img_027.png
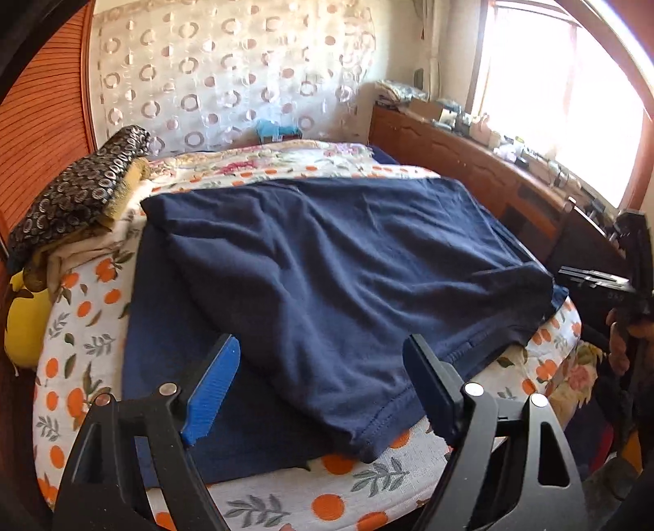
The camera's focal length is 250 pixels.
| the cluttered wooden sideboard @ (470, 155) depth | 118.5 cm |
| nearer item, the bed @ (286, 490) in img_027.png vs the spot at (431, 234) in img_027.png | the bed @ (286, 490) in img_027.png |
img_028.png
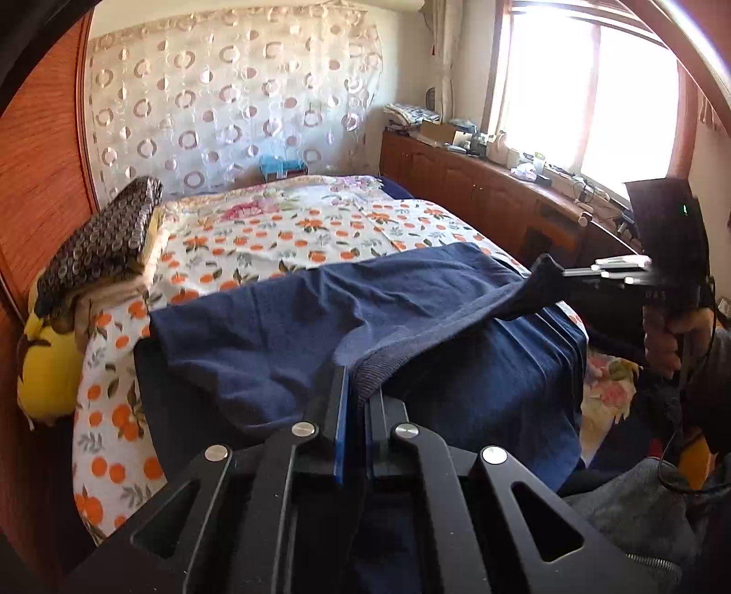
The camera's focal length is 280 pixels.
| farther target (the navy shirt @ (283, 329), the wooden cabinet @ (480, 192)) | the wooden cabinet |
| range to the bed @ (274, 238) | 40.8 cm |
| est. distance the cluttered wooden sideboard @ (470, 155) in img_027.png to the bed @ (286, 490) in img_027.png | 164.0 cm |
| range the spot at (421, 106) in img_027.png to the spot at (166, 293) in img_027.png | 198.1 cm |
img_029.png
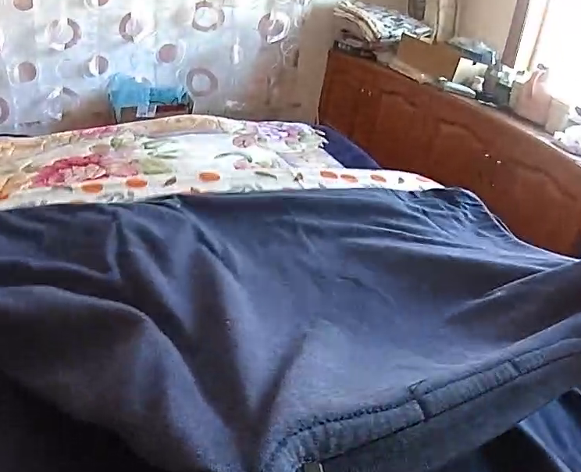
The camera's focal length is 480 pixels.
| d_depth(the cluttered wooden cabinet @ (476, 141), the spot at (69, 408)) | 140.5 cm |
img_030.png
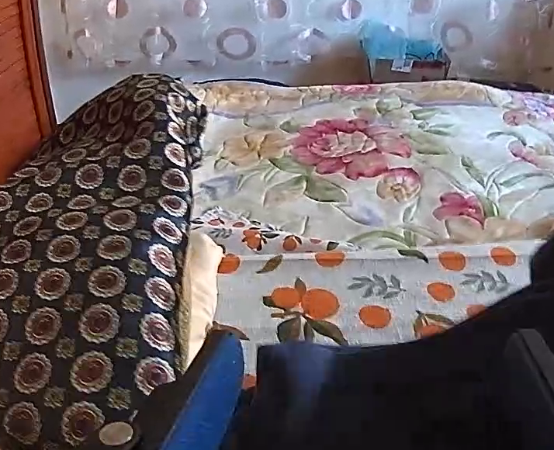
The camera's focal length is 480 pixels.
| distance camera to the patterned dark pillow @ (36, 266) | 17.7 cm |
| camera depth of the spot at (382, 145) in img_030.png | 98.3 cm |
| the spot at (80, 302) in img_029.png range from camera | 21.7 cm |
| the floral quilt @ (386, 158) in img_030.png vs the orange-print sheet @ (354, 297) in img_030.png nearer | the orange-print sheet |
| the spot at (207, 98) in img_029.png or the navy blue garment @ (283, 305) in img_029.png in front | the navy blue garment @ (283, 305) in img_029.png |
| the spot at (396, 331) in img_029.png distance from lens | 25.8 cm |
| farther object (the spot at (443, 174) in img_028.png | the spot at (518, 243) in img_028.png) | the spot at (443, 174) in img_028.png |
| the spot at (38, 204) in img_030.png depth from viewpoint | 20.8 cm |
